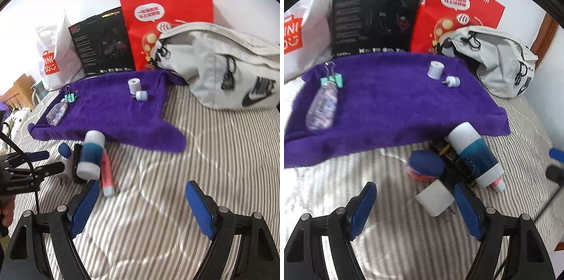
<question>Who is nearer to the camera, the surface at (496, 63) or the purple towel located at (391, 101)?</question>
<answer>the purple towel located at (391, 101)</answer>
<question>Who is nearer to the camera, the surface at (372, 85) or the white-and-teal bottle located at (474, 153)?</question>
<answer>the white-and-teal bottle located at (474, 153)</answer>
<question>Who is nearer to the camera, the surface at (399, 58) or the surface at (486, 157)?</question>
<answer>the surface at (486, 157)</answer>
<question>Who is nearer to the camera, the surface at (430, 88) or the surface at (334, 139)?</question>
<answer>the surface at (334, 139)</answer>
